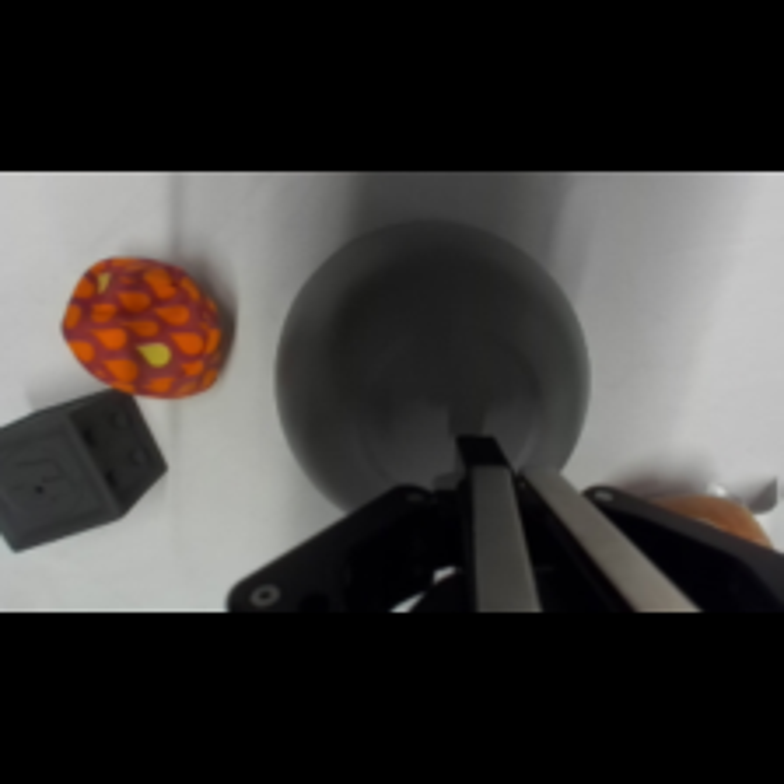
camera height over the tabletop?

Around 240 mm

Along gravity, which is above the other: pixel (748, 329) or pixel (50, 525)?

Pixel (50, 525)

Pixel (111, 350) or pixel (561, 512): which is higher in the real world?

Pixel (561, 512)

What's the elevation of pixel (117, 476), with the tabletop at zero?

Around 38 mm

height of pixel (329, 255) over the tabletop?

Around 0 mm

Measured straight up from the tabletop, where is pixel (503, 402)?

Around 64 mm

